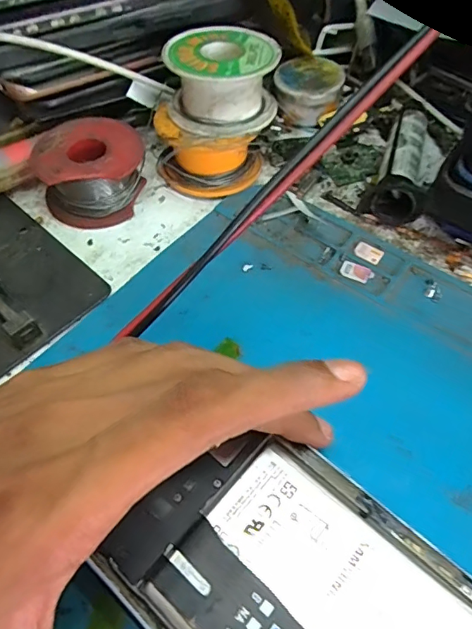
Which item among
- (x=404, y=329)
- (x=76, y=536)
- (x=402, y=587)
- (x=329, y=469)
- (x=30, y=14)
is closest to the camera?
(x=76, y=536)

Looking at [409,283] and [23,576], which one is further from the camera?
[409,283]

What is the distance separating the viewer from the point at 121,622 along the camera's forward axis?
0.476ft

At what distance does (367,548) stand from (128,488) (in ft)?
0.271

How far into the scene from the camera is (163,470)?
0.365 ft

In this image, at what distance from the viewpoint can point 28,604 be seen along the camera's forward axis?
11.3cm

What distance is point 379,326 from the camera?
0.205 meters

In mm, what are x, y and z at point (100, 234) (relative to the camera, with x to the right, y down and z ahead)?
(-65, -39, 235)

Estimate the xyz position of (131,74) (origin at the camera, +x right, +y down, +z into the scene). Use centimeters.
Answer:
(-5.5, -12.7, 25.7)

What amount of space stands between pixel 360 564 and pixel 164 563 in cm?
5.9

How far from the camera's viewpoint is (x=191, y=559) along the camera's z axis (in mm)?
146

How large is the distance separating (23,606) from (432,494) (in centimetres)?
12.8

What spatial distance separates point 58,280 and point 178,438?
0.429 feet

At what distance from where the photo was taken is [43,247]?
22.4 centimetres

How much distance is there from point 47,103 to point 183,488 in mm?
198

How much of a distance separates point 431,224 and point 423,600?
16.6 cm

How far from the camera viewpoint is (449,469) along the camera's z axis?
17.0 cm

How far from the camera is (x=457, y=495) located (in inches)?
6.51

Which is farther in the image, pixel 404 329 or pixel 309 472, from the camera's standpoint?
pixel 404 329

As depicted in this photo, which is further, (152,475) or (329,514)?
(329,514)

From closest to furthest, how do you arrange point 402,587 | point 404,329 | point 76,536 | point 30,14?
point 76,536 → point 402,587 → point 404,329 → point 30,14

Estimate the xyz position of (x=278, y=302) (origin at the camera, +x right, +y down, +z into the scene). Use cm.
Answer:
(1.8, -0.5, 21.1)

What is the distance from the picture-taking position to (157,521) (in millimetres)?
153
